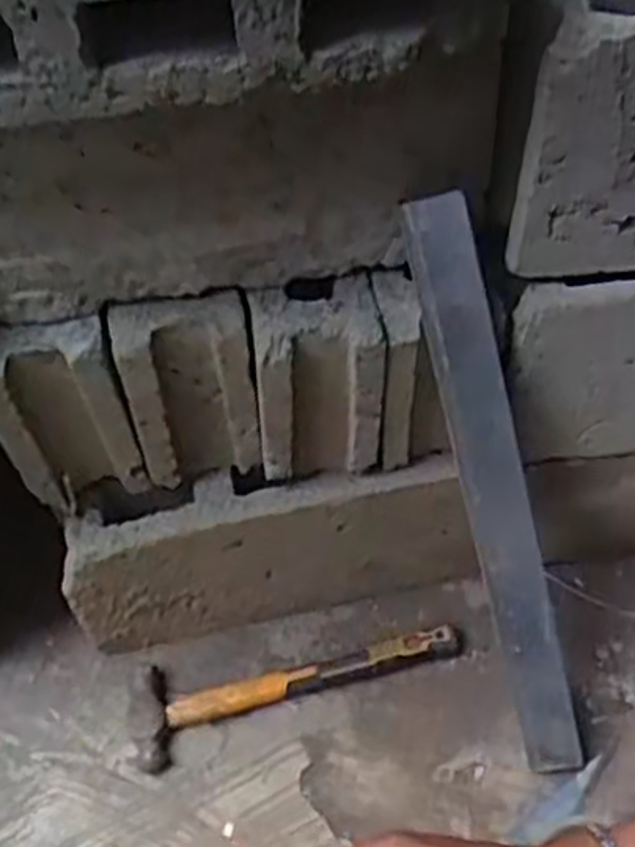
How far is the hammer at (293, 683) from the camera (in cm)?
89.9
